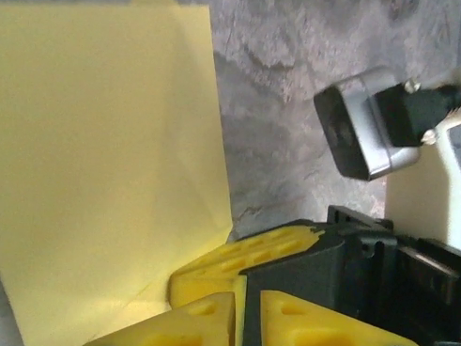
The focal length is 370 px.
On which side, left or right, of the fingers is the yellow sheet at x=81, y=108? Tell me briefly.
Confirmed: left.
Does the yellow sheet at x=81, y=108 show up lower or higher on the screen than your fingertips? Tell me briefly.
The yellow sheet at x=81, y=108 is higher in the picture.
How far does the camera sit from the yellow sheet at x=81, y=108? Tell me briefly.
It's 11.2 cm away.
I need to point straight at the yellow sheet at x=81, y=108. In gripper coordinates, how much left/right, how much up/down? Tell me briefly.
It's 5.1 cm to the left and 4.1 cm up.
